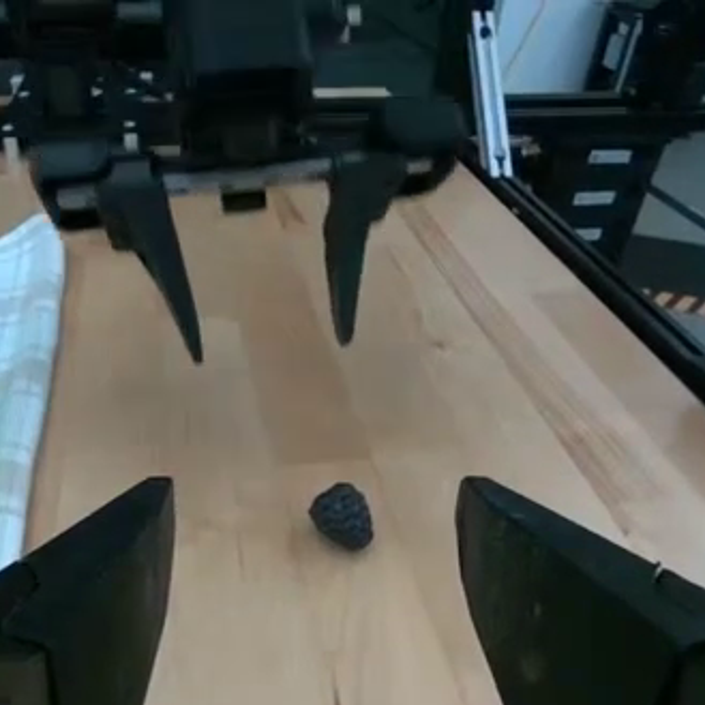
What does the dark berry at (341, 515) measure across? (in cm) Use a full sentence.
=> Measured across, the dark berry at (341, 515) comes to 2 centimetres.
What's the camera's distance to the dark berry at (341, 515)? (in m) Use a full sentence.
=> The camera is separated from the dark berry at (341, 515) by 0.28 metres.
